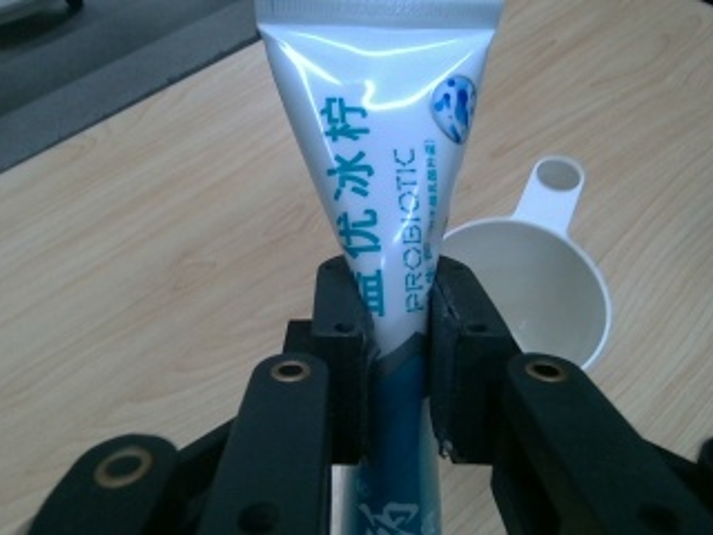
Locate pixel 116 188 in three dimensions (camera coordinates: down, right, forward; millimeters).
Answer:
(-60, -182, 361)

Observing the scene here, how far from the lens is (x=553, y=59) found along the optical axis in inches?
16.00

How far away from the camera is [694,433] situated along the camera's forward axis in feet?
0.827

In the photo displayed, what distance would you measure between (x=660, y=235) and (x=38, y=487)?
0.397 metres

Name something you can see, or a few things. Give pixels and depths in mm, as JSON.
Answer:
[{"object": "white cup", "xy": [535, 288], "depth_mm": 230}]

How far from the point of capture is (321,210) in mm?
339

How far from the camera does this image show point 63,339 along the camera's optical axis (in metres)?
0.299

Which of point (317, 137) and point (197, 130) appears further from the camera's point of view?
point (197, 130)

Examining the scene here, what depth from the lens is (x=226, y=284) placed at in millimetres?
314

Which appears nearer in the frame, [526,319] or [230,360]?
[526,319]

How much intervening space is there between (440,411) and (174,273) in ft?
0.889

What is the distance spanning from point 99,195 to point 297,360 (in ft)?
1.138

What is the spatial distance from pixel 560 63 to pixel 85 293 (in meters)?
0.405

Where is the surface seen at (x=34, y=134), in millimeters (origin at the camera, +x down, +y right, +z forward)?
(-347, -842, 1229)

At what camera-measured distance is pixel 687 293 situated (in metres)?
0.293

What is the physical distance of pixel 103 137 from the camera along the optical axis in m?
0.389

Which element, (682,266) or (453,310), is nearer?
(453,310)

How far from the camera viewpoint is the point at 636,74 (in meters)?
0.391
